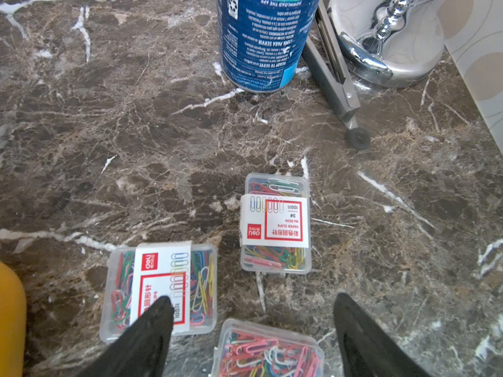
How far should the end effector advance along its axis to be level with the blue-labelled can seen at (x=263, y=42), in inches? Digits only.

5.4

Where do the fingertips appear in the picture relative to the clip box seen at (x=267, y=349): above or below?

above

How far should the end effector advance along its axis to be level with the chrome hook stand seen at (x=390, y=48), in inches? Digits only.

8.4

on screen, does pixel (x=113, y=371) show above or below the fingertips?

below

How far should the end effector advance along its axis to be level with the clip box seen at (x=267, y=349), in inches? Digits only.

0.6

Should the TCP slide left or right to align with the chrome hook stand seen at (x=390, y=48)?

right

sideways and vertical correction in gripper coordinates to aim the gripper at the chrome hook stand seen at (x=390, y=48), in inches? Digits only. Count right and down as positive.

5.9, -4.4

